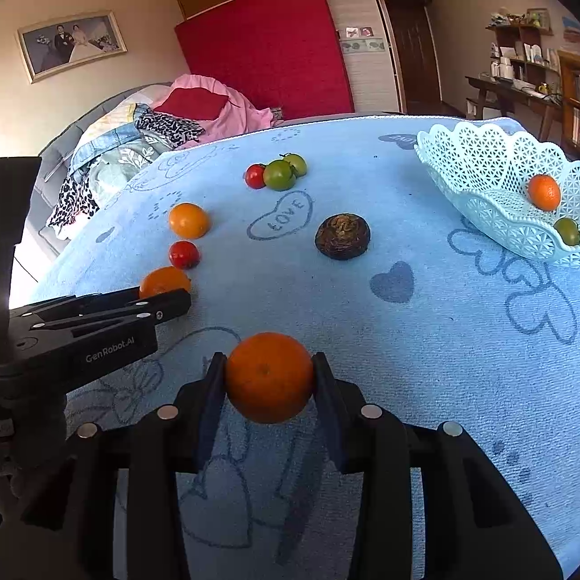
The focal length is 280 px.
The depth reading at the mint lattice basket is 198 mm.
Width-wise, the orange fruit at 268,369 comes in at 35 mm.
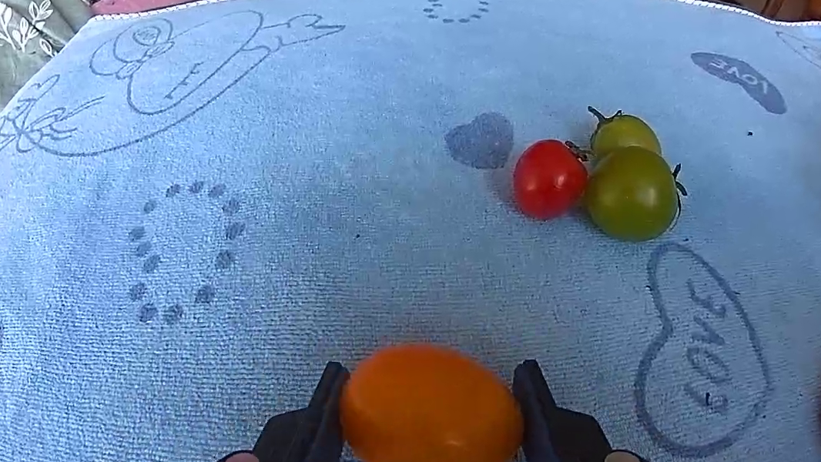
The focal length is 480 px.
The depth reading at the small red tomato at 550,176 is 158 mm.
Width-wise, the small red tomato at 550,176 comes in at 28 mm.
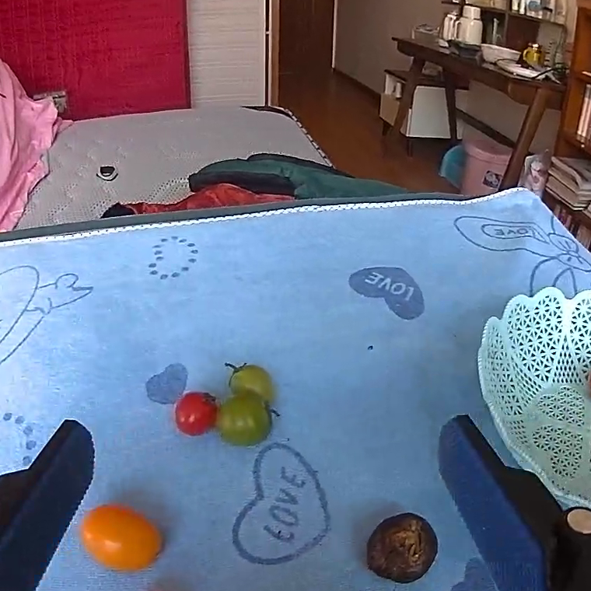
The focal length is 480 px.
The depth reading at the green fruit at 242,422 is 286 mm.
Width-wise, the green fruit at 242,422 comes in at 33 mm.
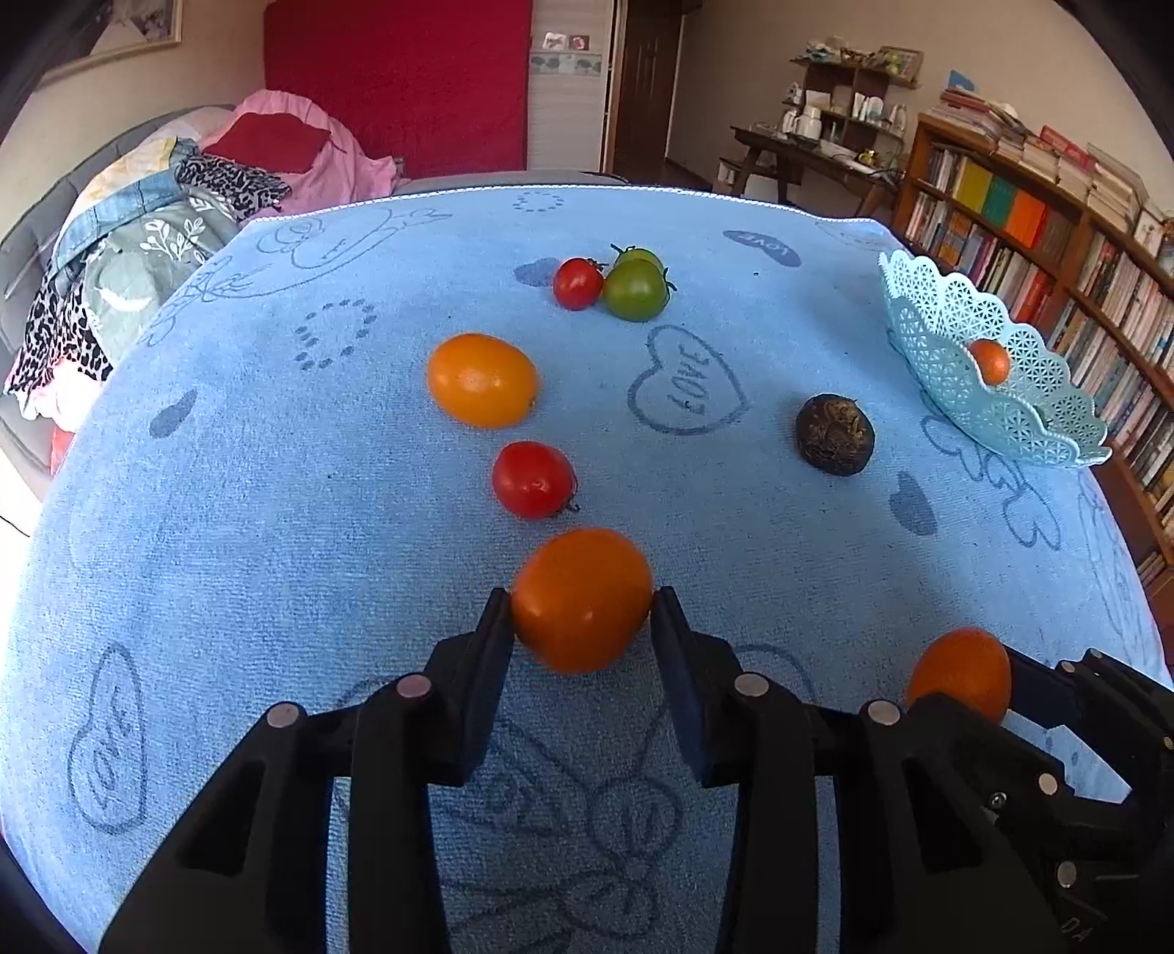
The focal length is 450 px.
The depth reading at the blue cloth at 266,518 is 139 mm.
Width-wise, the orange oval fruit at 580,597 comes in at 38 mm.
